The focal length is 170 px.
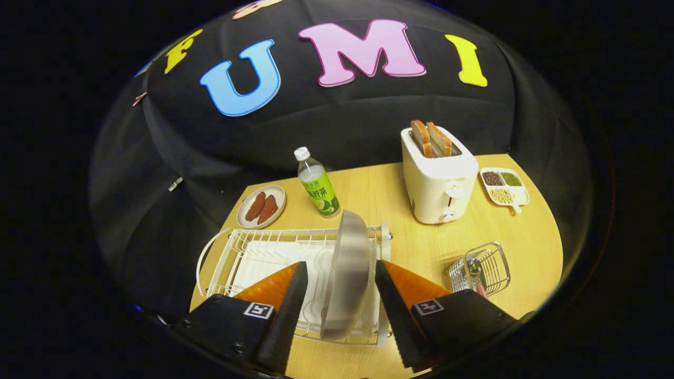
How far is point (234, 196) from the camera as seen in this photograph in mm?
763

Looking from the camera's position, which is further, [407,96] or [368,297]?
[407,96]

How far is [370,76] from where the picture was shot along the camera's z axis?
0.369 m

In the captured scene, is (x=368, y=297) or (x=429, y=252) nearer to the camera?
(x=368, y=297)

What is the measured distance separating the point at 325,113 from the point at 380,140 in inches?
8.21

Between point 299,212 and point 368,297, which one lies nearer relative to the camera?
point 368,297

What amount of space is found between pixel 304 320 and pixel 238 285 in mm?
211

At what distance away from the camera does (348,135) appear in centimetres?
53.0

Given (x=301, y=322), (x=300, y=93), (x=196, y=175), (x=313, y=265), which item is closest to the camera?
(x=301, y=322)

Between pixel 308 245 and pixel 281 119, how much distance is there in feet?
1.450

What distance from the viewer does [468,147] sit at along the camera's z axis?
0.541 m

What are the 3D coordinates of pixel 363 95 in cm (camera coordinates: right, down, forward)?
(6.3, -34.1, 42.2)

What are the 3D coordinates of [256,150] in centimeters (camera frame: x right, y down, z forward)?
(-32.2, -20.0, 57.1)

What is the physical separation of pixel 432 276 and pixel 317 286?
0.229 meters

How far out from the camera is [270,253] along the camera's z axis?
15.42 inches

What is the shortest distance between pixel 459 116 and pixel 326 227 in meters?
0.626

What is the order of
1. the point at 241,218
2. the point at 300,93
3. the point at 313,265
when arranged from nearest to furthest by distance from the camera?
1. the point at 313,265
2. the point at 300,93
3. the point at 241,218

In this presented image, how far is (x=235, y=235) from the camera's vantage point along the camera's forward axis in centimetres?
38.1

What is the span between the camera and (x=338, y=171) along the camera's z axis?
2.028ft

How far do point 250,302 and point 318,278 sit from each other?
0.282 meters

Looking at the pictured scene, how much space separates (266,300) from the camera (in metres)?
0.078

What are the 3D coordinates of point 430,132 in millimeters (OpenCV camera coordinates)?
(199, -164, 325)

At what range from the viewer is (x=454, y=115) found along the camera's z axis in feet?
1.466
